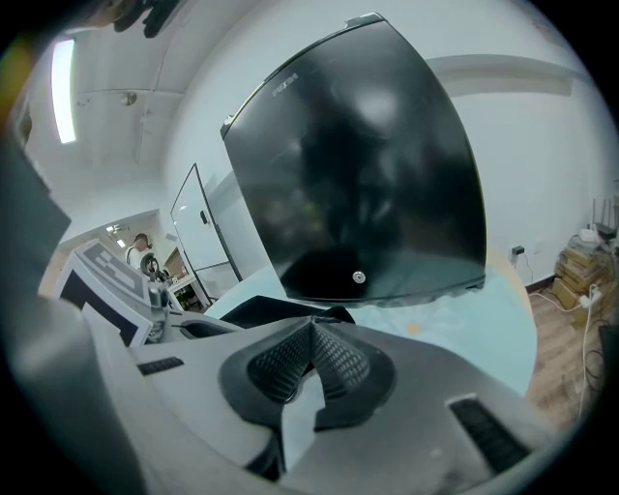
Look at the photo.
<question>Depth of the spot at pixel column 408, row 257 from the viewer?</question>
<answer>It's about 18.2 cm away.</answer>
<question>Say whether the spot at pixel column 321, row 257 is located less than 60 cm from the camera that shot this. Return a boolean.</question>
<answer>true</answer>
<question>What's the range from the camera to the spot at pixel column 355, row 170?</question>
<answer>Close to 17.6 cm.</answer>
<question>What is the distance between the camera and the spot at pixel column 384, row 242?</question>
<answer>Approximately 19.2 cm.</answer>
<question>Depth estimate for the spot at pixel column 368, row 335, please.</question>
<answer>It's about 7.4 cm away.</answer>
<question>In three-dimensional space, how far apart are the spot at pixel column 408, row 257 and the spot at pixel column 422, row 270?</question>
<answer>Estimated: 2.9 cm.</answer>
